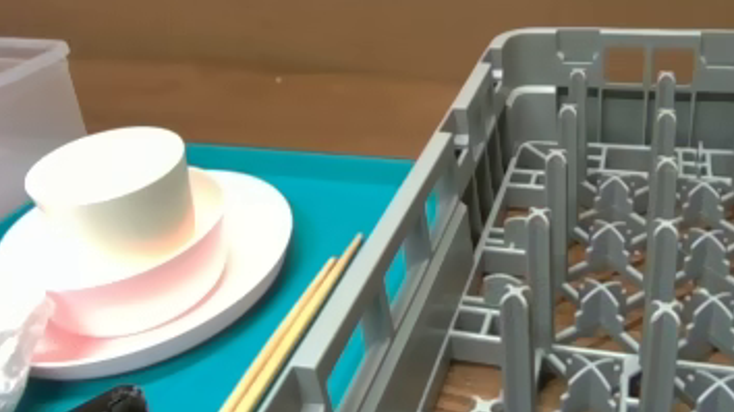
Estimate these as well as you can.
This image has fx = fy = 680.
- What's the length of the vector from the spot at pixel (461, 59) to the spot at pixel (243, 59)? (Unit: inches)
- Looks like 10.2 in.
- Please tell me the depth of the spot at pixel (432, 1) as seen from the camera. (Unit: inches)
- I'd say 24.5 in.
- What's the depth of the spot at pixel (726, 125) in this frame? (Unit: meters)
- It's 0.420 m away.
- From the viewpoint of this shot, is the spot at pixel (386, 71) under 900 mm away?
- yes
